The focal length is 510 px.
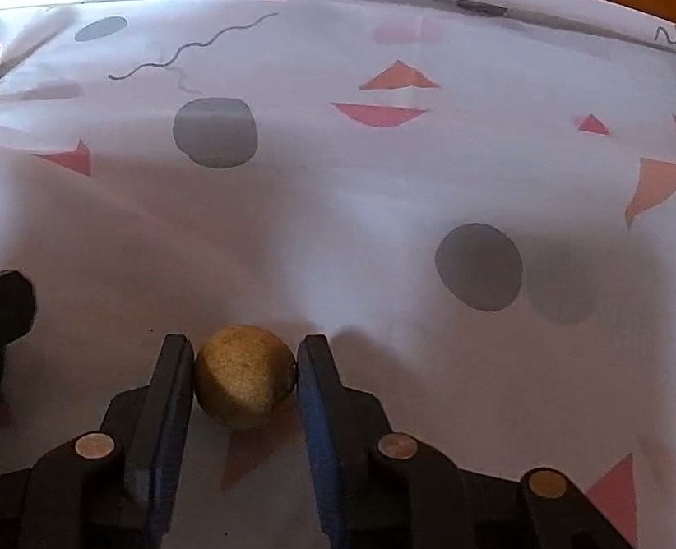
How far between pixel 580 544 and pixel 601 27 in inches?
10.92

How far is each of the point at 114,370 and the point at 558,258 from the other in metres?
0.143

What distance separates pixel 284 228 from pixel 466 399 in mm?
76

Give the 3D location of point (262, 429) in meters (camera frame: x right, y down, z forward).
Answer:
(-0.018, 0.040, 0.124)

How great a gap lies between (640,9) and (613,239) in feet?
0.623

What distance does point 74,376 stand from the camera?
0.124 meters

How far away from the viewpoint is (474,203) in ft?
0.549

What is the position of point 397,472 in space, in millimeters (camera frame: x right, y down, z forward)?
(11, 32, 78)

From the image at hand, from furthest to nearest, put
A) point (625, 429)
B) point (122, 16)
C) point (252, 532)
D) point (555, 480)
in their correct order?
point (122, 16), point (625, 429), point (252, 532), point (555, 480)

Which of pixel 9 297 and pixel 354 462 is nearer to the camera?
pixel 354 462

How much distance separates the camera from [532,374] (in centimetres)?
14.0

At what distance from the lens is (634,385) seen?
0.138 meters

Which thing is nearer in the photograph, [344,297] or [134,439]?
[134,439]

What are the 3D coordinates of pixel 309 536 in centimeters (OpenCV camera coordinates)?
(-0.4, 6.3, 11.0)

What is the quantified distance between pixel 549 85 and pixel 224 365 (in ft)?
0.639

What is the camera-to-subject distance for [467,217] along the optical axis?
0.166 meters

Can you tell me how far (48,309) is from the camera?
13.3cm

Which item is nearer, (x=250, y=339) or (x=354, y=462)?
(x=354, y=462)

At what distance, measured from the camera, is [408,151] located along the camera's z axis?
162mm

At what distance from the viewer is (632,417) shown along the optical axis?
0.133 metres

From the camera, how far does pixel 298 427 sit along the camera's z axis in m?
0.125

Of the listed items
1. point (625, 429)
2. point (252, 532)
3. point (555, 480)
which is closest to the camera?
point (555, 480)

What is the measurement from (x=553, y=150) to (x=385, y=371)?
9.3cm
